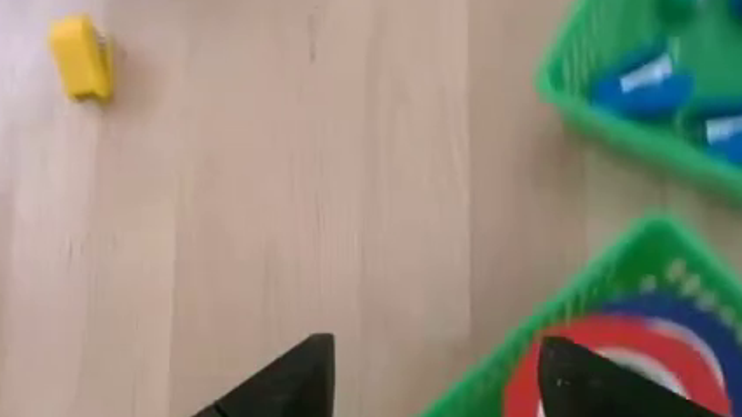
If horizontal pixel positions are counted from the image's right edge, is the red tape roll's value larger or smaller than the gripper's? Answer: smaller
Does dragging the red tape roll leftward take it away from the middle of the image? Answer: no
